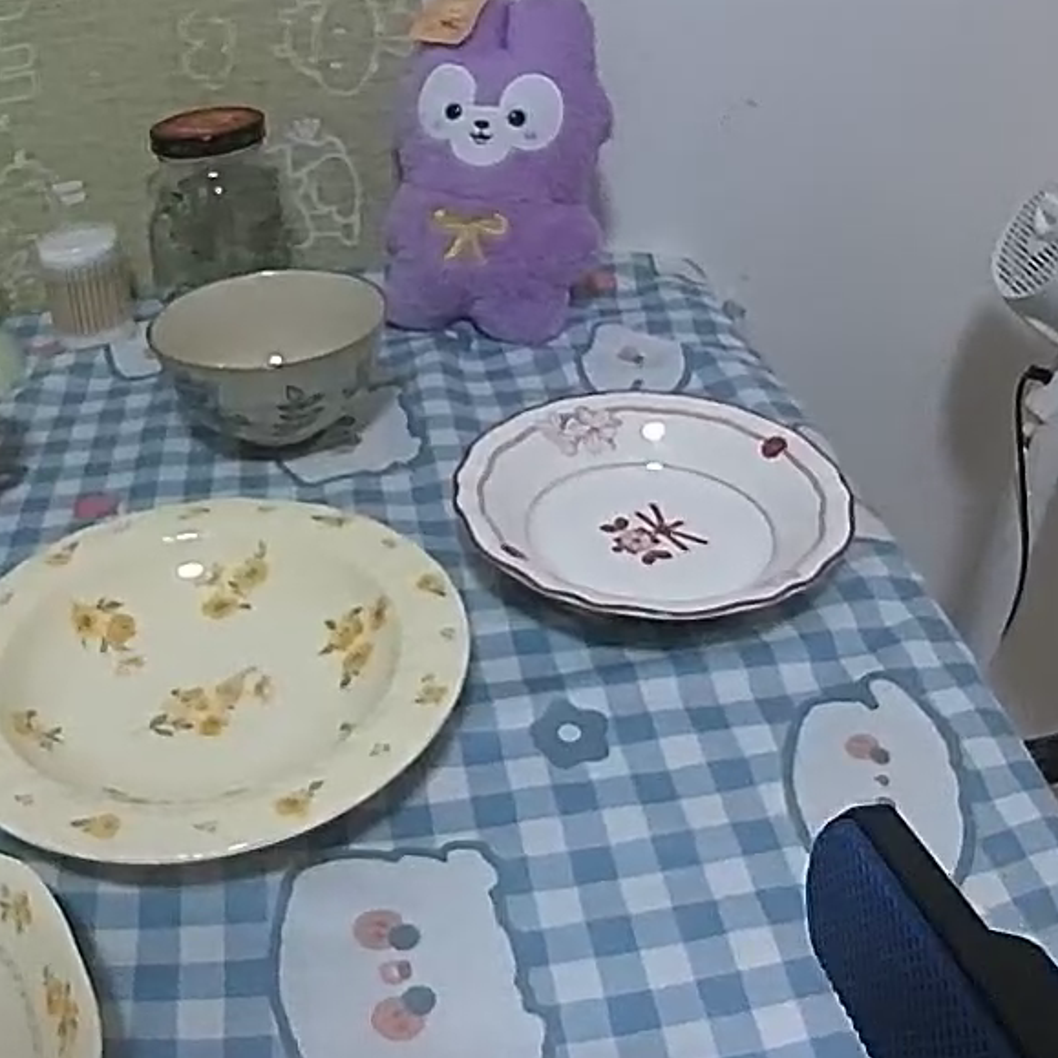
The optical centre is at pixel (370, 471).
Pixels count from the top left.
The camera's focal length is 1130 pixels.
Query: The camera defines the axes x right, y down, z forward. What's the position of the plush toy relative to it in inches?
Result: (2.9, -6.3, 25.8)
